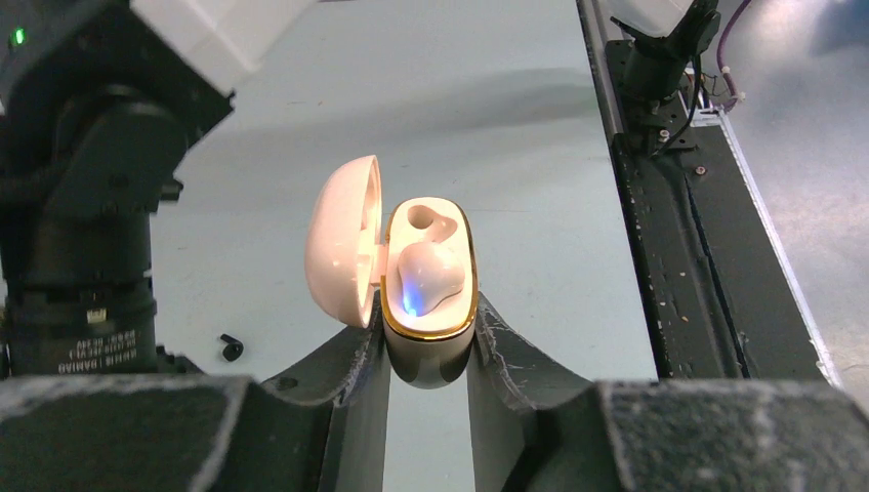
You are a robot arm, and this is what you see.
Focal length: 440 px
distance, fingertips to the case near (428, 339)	5.3 cm.
